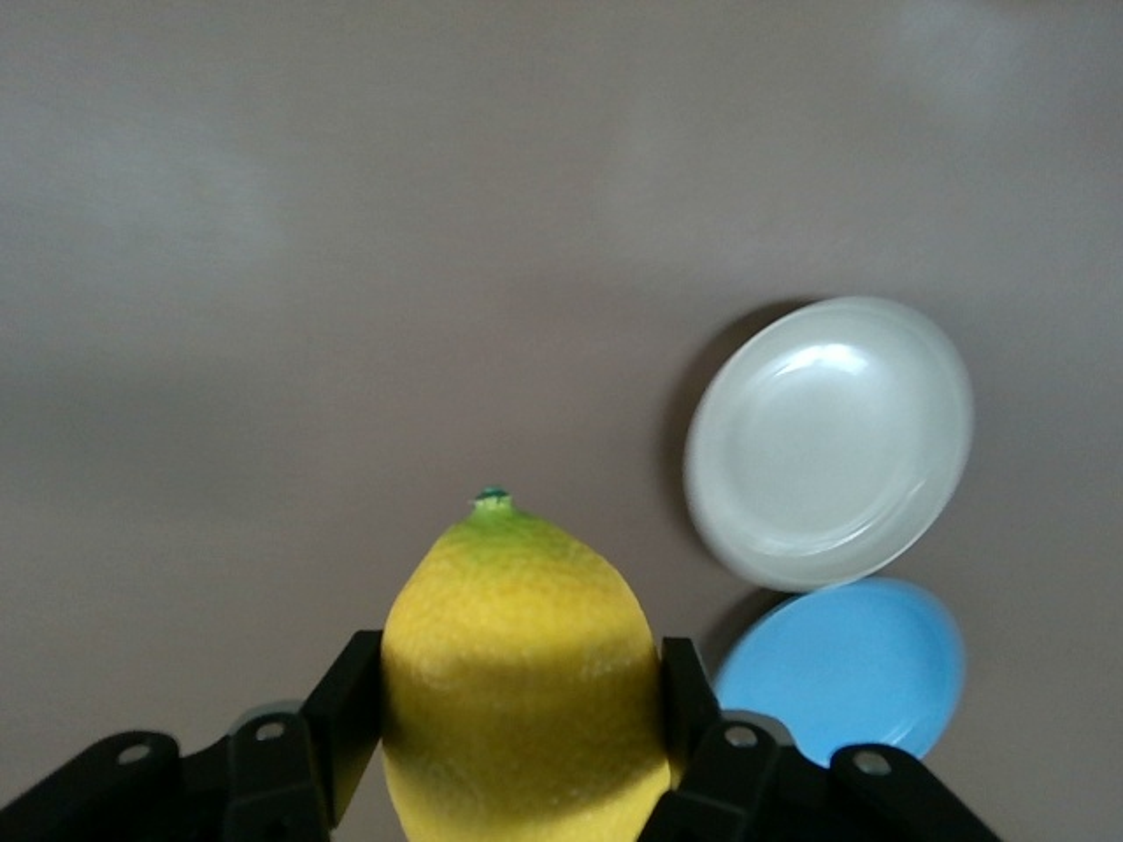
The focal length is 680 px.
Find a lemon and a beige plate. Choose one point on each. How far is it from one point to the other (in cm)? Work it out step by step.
Lemon: pixel (522, 674), depth ≈ 12.1 cm
Beige plate: pixel (829, 441), depth ≈ 46.3 cm
Offset across the image ≈ 19.0 cm
Depth offset = 46.3 − 12.1 = 34.2 cm
Straight-line distance = √(offset across the image² + depth offset²) = √(19.0² + 34.2²) = 39.1 cm
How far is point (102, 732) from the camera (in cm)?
43.5
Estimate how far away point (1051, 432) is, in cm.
50.0
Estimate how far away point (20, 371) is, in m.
0.375
